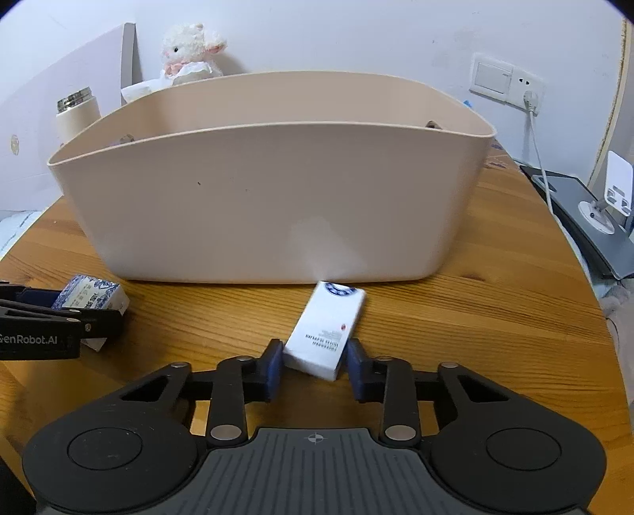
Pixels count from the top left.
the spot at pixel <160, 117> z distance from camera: 26.1 centimetres
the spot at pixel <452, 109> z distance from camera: 18.9 centimetres
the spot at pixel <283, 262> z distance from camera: 17.9 centimetres
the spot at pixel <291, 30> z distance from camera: 44.6 centimetres
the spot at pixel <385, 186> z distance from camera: 13.8 centimetres
